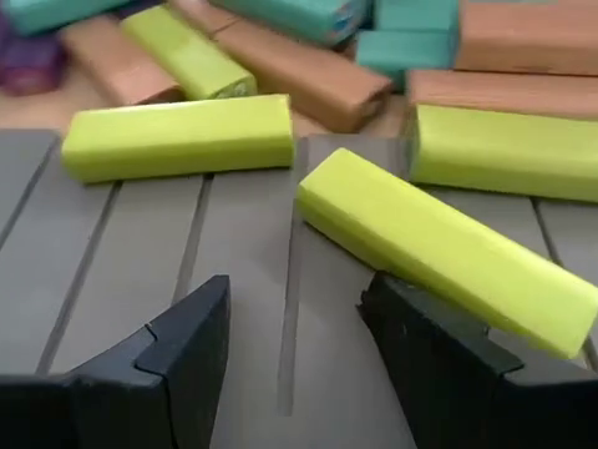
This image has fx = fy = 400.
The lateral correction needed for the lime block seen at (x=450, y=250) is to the right.
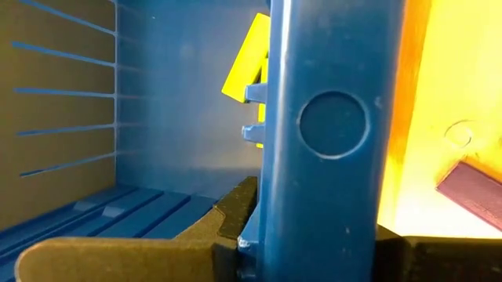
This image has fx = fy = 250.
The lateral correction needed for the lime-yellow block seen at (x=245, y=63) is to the left.
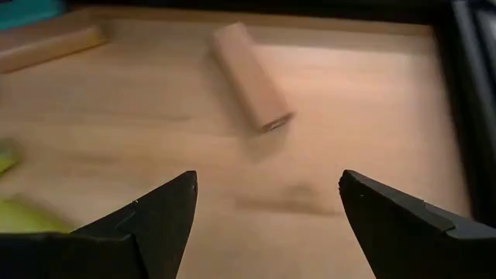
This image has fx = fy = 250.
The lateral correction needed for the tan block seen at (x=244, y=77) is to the left.
